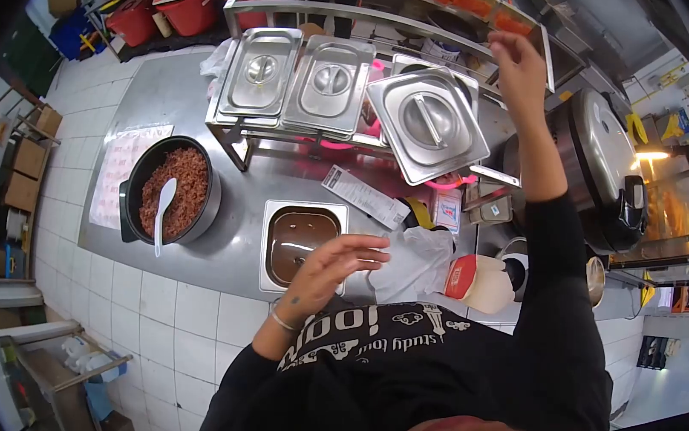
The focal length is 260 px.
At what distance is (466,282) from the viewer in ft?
1.54

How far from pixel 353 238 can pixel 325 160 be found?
454 millimetres

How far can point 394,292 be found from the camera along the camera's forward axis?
0.56 metres

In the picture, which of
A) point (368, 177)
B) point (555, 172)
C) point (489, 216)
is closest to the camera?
point (555, 172)

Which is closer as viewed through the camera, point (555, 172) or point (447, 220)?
point (555, 172)

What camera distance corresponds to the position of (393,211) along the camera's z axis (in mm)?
566

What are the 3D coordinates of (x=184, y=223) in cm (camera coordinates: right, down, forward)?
(-33.5, 1.0, 47.4)

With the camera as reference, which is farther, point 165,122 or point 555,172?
point 165,122

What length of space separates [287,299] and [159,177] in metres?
0.48

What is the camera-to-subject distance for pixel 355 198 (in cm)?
58.8

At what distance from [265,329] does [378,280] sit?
29.4 cm

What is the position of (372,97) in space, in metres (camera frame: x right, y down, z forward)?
(0.042, -0.183, 0.375)

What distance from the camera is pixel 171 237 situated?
46.3 cm

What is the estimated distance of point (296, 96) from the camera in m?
0.37

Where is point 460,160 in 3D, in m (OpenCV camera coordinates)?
(0.186, -0.092, 0.387)

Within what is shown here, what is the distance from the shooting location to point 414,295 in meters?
0.56

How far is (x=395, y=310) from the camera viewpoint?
310mm

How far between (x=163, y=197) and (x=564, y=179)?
2.452ft

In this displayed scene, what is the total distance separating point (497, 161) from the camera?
2.146 ft

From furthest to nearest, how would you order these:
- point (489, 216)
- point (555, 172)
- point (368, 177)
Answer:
1. point (368, 177)
2. point (489, 216)
3. point (555, 172)

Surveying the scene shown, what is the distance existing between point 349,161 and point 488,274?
0.46 m

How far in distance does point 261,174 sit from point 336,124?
30.9 centimetres

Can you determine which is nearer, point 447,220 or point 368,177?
point 447,220
